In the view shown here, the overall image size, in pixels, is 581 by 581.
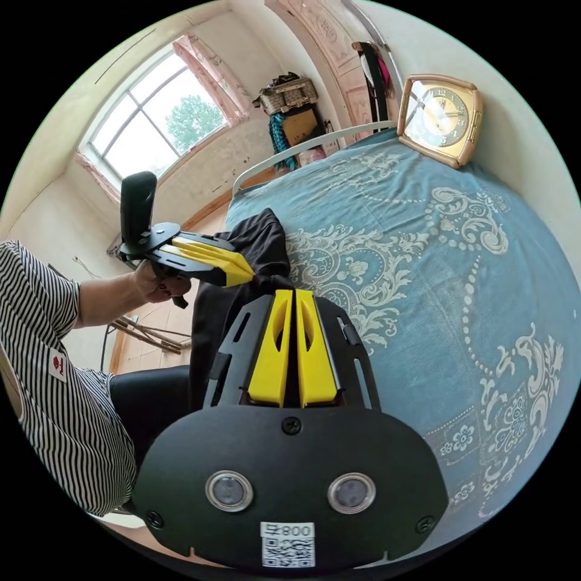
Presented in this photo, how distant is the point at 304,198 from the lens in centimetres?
57.4

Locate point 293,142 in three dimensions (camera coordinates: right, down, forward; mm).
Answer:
(-1, -2083, 1764)

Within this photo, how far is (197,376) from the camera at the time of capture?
13.23 inches

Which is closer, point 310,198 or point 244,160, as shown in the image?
point 310,198

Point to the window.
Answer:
(158, 126)

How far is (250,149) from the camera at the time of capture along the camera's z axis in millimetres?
2249

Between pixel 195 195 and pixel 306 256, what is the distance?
3.631 meters

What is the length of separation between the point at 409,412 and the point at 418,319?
0.156 m

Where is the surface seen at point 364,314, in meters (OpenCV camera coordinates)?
(0.132, 0.035, 0.298)

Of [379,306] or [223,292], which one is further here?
[223,292]

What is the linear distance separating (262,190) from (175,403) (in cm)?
92.0

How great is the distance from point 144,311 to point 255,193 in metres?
2.969

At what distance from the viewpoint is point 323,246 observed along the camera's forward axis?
41.8 centimetres

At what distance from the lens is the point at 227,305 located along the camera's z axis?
1.353 ft

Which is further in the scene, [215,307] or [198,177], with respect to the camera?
[198,177]

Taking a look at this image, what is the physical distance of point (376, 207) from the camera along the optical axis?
410mm

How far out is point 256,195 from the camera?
2.444ft

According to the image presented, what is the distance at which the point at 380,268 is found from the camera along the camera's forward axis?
0.327 metres
